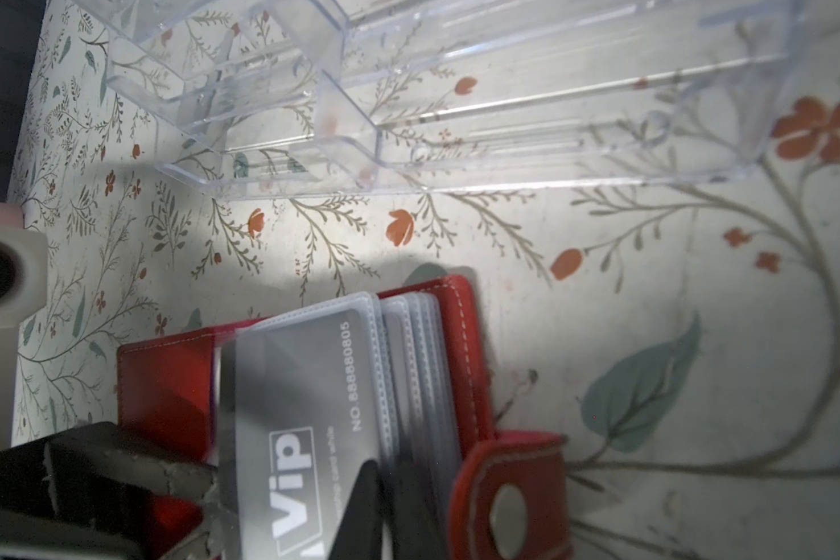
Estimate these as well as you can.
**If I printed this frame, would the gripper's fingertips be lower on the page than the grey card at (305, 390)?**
Yes

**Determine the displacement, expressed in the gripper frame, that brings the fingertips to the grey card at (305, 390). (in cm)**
Left 2.4 cm / up 1.7 cm / forward 1.3 cm

